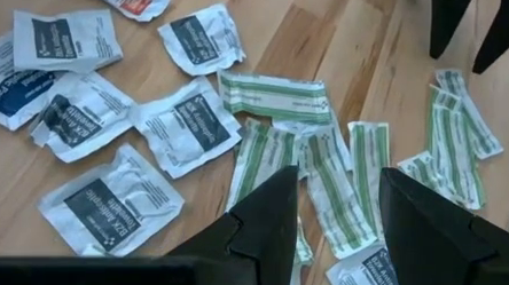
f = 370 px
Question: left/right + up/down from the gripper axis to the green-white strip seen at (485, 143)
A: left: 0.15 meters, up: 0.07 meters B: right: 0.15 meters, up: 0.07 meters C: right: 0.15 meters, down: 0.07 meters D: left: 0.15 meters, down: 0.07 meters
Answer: C

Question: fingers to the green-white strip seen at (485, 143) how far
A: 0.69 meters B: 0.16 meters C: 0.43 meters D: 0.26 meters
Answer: D

